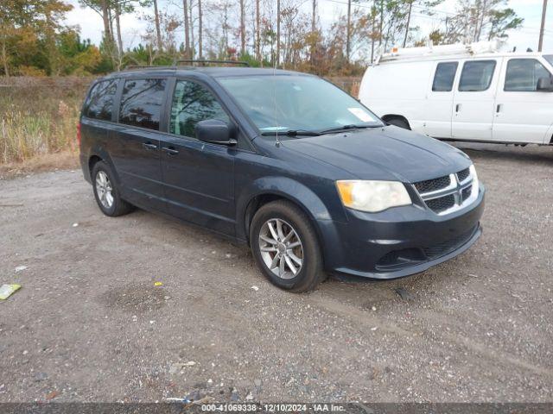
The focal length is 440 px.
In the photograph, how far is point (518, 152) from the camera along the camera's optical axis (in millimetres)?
9266

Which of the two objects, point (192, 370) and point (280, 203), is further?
point (280, 203)

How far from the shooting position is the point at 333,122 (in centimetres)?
392

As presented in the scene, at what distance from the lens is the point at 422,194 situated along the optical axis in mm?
3027

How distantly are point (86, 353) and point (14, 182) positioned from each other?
6.20 metres

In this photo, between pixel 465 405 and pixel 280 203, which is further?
pixel 280 203

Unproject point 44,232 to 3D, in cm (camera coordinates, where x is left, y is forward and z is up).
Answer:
(267, 502, -29)

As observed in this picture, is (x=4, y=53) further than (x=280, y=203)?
Yes

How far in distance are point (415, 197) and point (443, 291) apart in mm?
881

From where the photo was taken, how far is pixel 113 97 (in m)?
5.08

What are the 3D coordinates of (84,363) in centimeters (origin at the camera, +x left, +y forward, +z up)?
(117, 266, -96)

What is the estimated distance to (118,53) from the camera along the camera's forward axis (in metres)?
23.3

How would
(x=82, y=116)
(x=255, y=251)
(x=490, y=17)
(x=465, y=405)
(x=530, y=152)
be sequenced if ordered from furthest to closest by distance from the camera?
1. (x=490, y=17)
2. (x=530, y=152)
3. (x=82, y=116)
4. (x=255, y=251)
5. (x=465, y=405)

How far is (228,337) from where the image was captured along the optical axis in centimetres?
288

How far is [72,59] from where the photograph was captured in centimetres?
2662

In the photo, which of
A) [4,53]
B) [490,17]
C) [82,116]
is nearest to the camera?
[82,116]

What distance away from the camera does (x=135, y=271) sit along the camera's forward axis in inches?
154

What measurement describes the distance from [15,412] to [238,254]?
2266 mm

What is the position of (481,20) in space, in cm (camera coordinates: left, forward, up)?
(-1659, 3525, 1512)

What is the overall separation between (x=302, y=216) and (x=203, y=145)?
4.04 ft

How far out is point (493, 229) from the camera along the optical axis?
4.62 m

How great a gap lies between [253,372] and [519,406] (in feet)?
4.65

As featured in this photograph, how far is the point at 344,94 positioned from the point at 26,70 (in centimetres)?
2543
